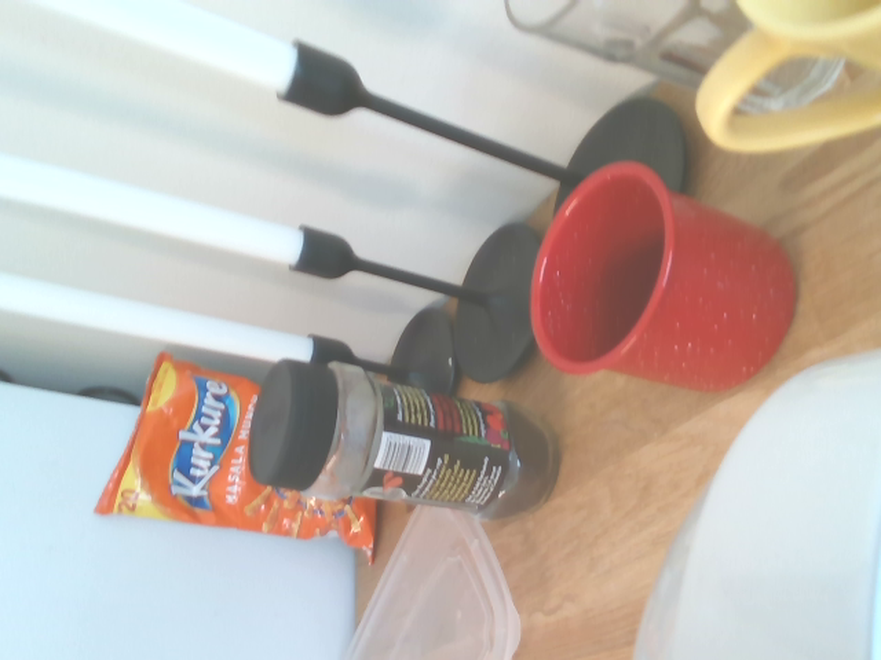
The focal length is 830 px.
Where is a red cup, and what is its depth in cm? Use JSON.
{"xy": [658, 288], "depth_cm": 29.5}
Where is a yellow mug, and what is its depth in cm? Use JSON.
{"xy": [793, 28], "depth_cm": 22.7}
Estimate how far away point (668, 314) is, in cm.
30.0
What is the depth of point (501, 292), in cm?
52.5
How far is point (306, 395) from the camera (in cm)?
38.3
